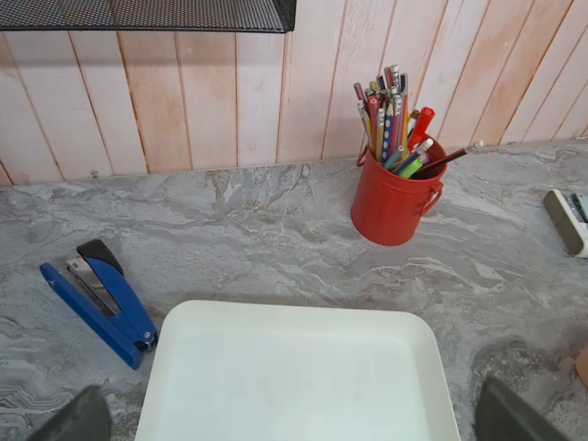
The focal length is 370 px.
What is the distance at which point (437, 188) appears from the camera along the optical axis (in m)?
0.427

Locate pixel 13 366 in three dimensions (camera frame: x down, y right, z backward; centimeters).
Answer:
(12.9, -26.9, -36.9)

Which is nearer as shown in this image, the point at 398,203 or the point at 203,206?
the point at 398,203

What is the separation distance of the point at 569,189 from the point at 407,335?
15.80 inches

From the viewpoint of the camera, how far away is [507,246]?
0.508 metres

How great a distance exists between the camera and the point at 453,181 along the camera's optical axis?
0.576 m

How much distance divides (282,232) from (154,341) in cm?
19.1

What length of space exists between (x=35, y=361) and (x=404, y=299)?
38.7 cm

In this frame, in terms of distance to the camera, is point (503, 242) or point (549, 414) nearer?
point (549, 414)

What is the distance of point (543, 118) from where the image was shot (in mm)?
651

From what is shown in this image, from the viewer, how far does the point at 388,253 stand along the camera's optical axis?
1.582 feet

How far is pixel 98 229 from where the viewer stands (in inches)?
18.55

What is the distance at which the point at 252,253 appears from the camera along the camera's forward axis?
46.6 cm

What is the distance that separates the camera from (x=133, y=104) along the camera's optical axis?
19.02 inches

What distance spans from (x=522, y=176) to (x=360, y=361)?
0.412m

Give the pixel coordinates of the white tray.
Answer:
[288,315]

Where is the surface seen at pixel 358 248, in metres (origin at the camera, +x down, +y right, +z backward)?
(0.032, 0.082, -0.485)

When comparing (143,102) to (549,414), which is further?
(143,102)
